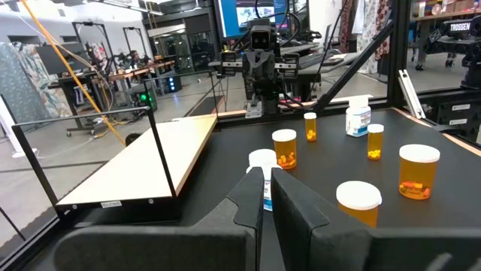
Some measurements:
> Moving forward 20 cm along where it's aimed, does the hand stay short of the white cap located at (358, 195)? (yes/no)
no
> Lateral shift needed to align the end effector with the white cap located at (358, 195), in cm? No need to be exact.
About 11 cm right.
